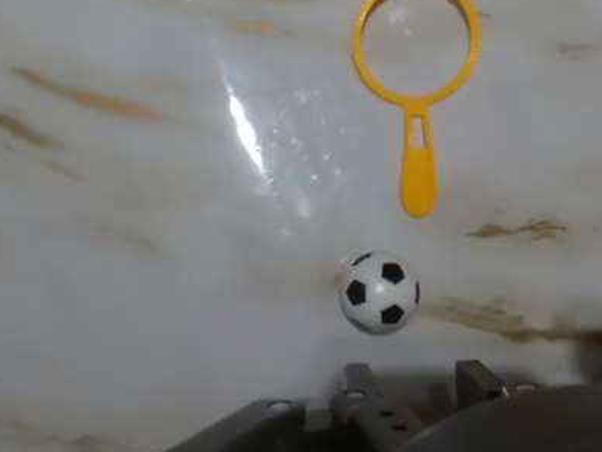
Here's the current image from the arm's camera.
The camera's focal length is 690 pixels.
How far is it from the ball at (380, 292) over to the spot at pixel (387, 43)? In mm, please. approximately 119 mm
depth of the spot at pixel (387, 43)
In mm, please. approximately 328 mm
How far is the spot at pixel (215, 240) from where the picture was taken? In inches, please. approximately 12.8 in
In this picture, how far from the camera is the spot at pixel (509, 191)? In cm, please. approximately 32.7 cm
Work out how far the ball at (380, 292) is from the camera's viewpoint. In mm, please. approximately 294 mm
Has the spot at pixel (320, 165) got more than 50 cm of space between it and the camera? no
